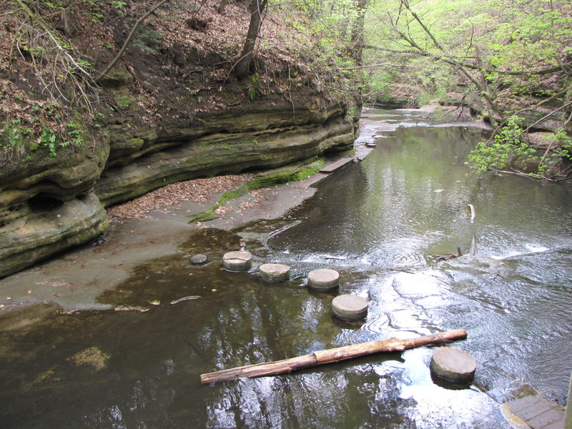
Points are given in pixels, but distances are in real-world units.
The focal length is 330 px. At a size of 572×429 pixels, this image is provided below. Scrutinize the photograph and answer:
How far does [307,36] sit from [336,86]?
2.91 meters

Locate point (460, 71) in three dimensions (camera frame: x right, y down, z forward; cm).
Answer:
(654, -536, 1216)

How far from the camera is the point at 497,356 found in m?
5.09

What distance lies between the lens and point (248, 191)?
13594 millimetres

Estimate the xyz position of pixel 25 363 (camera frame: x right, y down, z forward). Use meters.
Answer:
(-3.85, 2.20, 4.80)

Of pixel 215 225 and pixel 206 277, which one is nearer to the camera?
pixel 206 277

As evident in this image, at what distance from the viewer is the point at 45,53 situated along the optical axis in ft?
25.8

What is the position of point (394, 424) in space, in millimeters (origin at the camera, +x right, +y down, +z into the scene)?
(1359, 2633, 4078)

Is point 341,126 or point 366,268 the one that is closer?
point 366,268

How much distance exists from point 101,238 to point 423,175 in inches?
589

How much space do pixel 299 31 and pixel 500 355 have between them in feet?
54.0

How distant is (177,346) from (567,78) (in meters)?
14.7

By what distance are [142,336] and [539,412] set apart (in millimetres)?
5773

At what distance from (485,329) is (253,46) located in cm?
1151

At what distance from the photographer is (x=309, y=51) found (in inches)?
639

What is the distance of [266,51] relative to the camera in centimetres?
1402

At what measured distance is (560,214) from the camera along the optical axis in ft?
37.0

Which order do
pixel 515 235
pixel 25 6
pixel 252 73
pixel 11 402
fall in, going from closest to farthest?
pixel 11 402
pixel 25 6
pixel 515 235
pixel 252 73

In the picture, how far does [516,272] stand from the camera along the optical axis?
744cm

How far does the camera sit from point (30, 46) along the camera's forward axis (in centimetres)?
762

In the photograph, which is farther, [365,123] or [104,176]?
[365,123]

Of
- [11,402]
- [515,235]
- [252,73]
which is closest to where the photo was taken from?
[11,402]

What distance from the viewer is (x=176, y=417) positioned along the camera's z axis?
409cm
